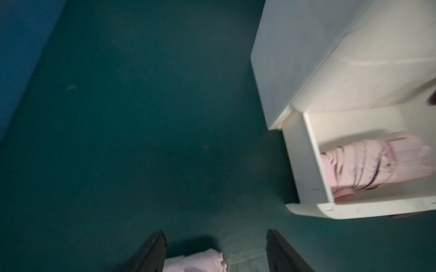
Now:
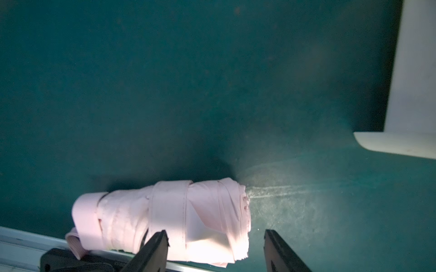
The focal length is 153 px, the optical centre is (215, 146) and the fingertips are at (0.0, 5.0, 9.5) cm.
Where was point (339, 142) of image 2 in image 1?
[278, 211]
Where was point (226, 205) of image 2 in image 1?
[210, 270]
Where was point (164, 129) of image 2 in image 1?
[164, 218]
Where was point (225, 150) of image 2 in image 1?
[207, 227]
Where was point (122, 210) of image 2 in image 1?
out of view
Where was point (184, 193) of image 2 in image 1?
[180, 265]
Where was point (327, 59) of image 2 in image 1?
[258, 164]
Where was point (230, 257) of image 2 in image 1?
out of view
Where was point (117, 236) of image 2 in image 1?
out of view
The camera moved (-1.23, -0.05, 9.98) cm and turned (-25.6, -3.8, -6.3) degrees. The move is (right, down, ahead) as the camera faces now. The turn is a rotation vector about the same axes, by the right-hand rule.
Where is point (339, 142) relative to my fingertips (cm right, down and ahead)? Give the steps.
In image 1: (278, 211)
Lens distortion: small
Without the rotation = (278, 211) rotated by (25.6, 3.8, 6.3) degrees = (281, 146)
Disparity in x = 281 - 339 = -58 px
Pixels from centre = 281 - 215 = 66 px
Depth = (focal length * move right - pixels from centre * move ahead) / disparity = (153 * (-1.23) - 66 * 9.98) / (-58) = (-188.19 - 658.68) / (-58) = -846.87 / (-58) = 14.6 cm
Right of the camera = (x - centre x) * depth / focal length = (339 - 215) * 14.6 / 153 = 11.8 cm
Down from the camera = (y - centre y) * depth / focal length = (142 - 146) * 14.6 / 153 = -0.4 cm
From the fingertips = (right, down, depth) - fingertips = (11.8, -0.4, 14.6) - (0.0, 5.0, 9.5) = (11.8, -5.4, 5.1) cm
If I closed now, would that point be between the fingertips? no
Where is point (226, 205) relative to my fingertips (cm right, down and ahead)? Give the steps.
In image 1: (210, 270)
Lens distortion: small, but non-square pixels can throw off triangulation
Estimated depth: about 12.0 cm
Right of the camera: about 0.9 cm
Down from the camera: about 4.3 cm
From the fingertips = (right, down, depth) - fingertips = (0.9, 4.3, 12.0) - (0.0, 5.0, 9.5) = (0.9, -0.7, 2.5) cm
If I closed now, would that point be between the fingertips? no
